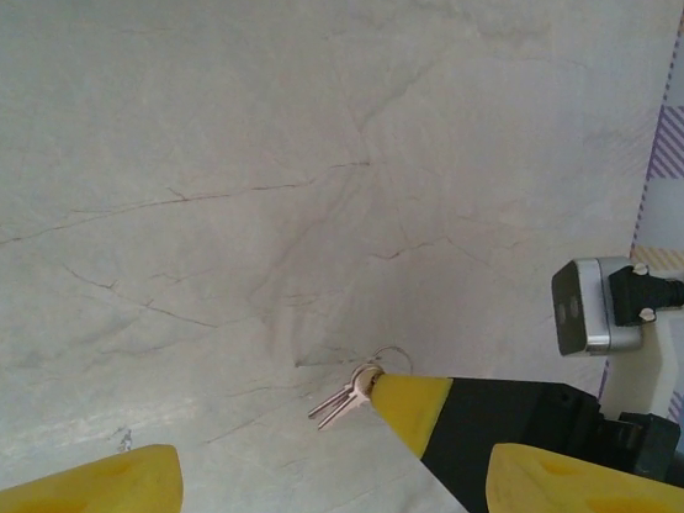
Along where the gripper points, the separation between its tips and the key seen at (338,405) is 12.5 cm.
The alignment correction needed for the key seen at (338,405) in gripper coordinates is 0.3 cm right and 8.8 cm down.
